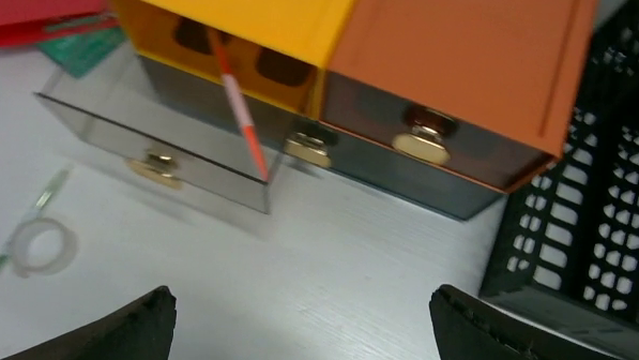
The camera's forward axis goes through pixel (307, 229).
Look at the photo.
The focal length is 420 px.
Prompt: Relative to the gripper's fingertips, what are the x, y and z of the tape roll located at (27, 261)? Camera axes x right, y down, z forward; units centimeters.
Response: -25.4, 0.6, 23.2

